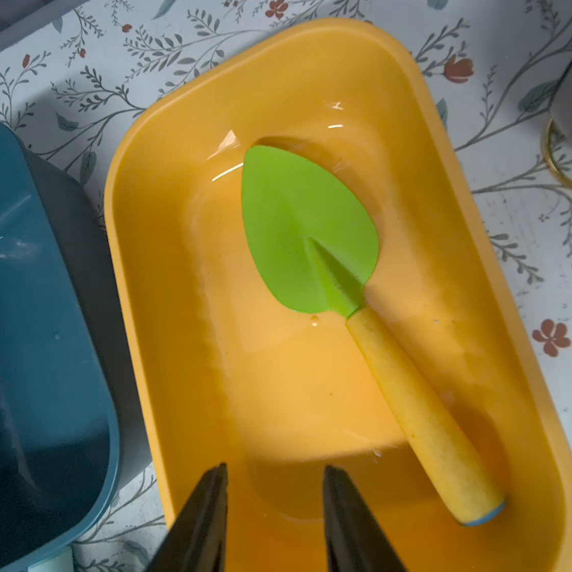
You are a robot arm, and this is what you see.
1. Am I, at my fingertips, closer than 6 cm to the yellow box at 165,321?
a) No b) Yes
a
